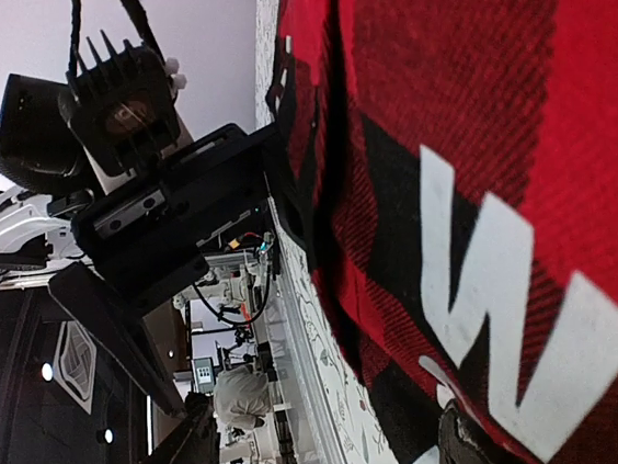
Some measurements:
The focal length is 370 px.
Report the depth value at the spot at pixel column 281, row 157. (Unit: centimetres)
17.3 cm
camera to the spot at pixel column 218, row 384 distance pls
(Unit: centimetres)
276.8 cm
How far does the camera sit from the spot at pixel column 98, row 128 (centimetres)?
11.3 cm
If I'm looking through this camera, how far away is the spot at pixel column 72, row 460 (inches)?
115.9 in
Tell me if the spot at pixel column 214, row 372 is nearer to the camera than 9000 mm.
yes
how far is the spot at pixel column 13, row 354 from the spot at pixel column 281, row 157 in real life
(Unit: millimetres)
3888 mm
